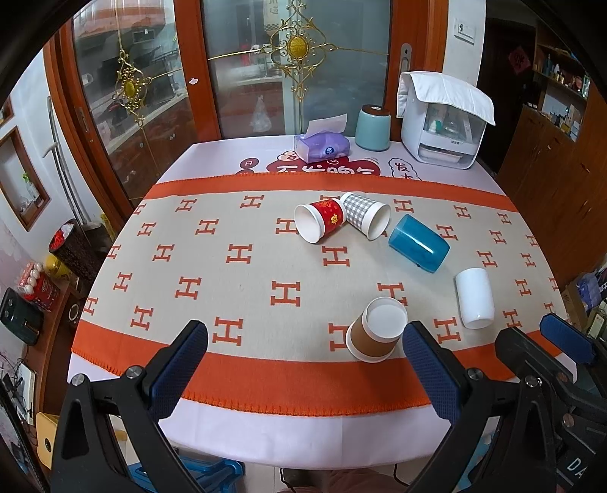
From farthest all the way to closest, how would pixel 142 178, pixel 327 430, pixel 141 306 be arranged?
1. pixel 142 178
2. pixel 141 306
3. pixel 327 430

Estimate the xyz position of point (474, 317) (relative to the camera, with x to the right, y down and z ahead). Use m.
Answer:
(0.261, 0.091, 0.276)

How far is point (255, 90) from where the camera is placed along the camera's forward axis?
63.3 cm

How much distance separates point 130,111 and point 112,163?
1.208 ft

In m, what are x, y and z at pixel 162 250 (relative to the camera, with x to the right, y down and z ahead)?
(-0.289, -0.013, 0.420)

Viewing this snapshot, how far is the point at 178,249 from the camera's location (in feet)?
1.380

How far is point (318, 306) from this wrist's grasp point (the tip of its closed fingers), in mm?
220

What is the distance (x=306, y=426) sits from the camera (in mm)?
238

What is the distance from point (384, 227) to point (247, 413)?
0.391 m

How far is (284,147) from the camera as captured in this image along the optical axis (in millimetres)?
673

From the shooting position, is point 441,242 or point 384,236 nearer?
point 441,242

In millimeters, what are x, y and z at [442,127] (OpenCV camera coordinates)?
(411, -379, 515)

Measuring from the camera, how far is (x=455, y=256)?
1.298 ft

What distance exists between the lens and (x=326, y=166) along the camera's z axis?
23.19 inches

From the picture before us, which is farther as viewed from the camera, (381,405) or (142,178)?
(142,178)

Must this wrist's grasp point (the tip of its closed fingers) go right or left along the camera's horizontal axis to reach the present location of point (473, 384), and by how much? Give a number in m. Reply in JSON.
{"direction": "right", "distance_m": 0.060}

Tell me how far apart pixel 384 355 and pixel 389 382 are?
0.137 feet

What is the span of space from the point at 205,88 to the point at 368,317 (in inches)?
32.62

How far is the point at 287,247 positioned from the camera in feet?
1.371

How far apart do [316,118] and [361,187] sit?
0.388m

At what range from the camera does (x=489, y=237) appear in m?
0.424

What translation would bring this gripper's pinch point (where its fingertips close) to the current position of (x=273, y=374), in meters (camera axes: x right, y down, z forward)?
(-0.038, 0.121, 0.153)

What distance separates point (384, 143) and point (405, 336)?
2.270 ft

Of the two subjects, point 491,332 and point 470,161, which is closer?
point 491,332

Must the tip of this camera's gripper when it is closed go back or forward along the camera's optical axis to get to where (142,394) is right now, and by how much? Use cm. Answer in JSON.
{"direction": "back", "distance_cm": 7.4}

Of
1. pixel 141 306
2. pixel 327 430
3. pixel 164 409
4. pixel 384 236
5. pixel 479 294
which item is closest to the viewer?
pixel 164 409

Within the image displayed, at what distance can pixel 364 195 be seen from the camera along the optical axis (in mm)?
508
